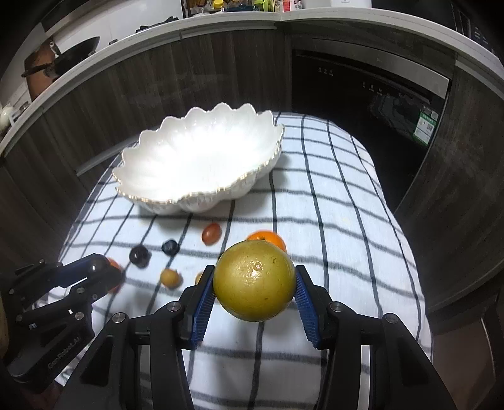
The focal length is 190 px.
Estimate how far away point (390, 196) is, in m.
0.457
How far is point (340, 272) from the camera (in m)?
0.190
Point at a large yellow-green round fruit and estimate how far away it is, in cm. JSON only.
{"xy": [254, 281], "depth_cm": 8.6}
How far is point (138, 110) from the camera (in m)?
0.528
